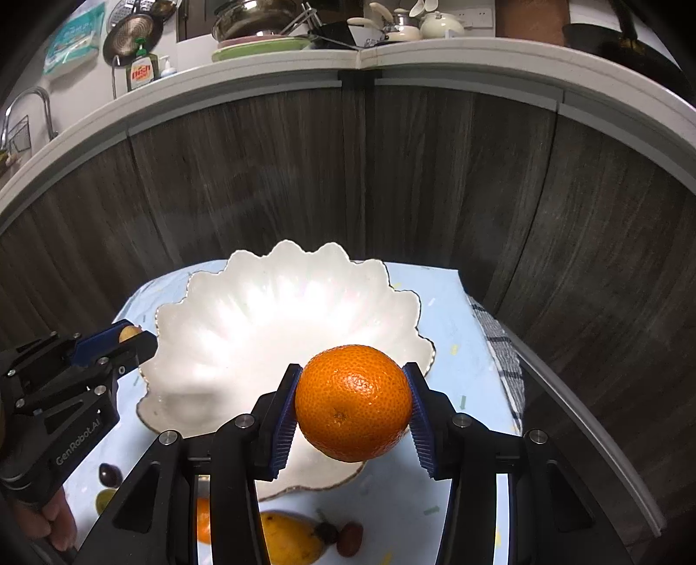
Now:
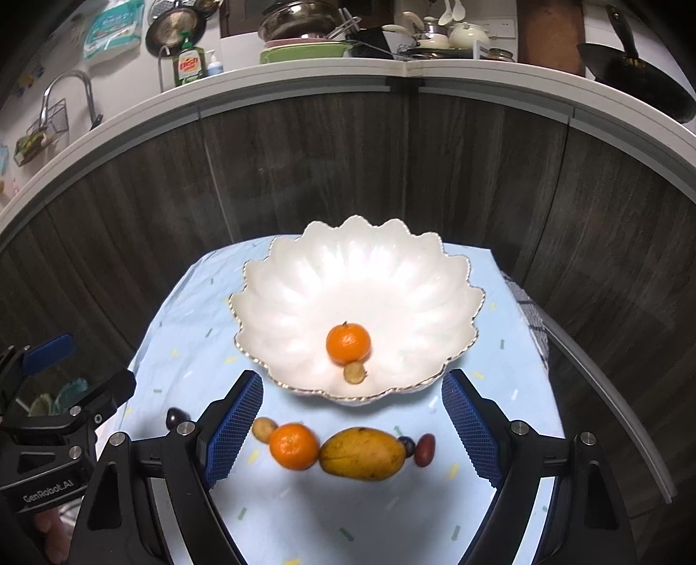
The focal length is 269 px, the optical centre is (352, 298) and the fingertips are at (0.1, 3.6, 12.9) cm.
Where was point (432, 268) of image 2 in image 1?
[375, 305]
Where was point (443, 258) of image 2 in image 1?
[389, 293]
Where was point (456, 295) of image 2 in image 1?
[403, 342]
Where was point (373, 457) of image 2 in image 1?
[282, 551]
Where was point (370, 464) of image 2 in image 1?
[279, 557]
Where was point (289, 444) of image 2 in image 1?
[203, 520]
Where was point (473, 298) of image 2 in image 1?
[422, 350]
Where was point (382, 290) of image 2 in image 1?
[316, 333]
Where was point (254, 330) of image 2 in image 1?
[165, 389]
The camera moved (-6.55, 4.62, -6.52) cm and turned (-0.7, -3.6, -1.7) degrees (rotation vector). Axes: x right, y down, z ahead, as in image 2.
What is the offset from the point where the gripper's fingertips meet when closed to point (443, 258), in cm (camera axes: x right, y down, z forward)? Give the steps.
Same point in image 1: (389, 293)
Lens distortion: too large to triangulate
Depth by eye ≈ 34.1 cm
Right of the camera ≈ 12.3 cm
Down from the camera ≈ -5.4 cm
Offset = (right, down, depth) − fingertips = (12.3, -5.4, 34.1) − (0.1, 3.6, 12.9) = (12.2, -9.0, 21.2) cm
Is that point where the fingertips would close? no
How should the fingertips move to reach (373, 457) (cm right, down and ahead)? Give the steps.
Same point in image 1: (282, 551)
Lens distortion: too large to triangulate
Depth by eye ≈ 19.2 cm
Right of the camera ≈ 1.8 cm
Down from the camera ≈ 13.1 cm
Offset = (right, down, depth) − fingertips = (1.8, 13.1, 19.2) − (0.1, 3.6, 12.9) = (1.7, 9.5, 6.3) cm
Is that point where the fingertips would close? no
